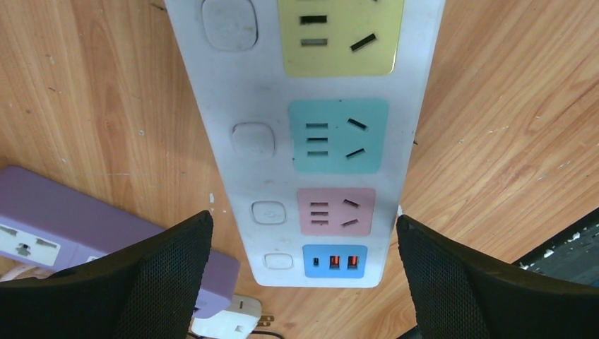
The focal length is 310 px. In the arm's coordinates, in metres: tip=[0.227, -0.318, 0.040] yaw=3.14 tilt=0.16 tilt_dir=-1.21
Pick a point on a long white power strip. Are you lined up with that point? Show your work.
Long white power strip: pixel (306, 77)
Where the gripper would land: (303, 210)
Error right in the image ≈ 0.002 m
Error up in the image ≈ 0.072 m
Image right, in the arm's axes = (cos(yaw), sin(yaw)) = (cos(3.14), sin(3.14)) = (-1.000, 0.002)
Image up, in the arm's axes = (-sin(yaw), cos(yaw)) = (-0.002, -1.000)
Move = error right × image right + error up × image up = 0.002 × (-1.000, 0.002) + 0.072 × (-0.002, -1.000) = (-0.002, -0.072) m
New position = tip + move = (0.227, -0.318) + (-0.002, -0.072) = (0.225, -0.390) m
Length of the move = √((-0.002)² + (-0.072)²) = 0.072 m
Lined up (within 0.02 m)? 0.072 ≥ 0.02, so no
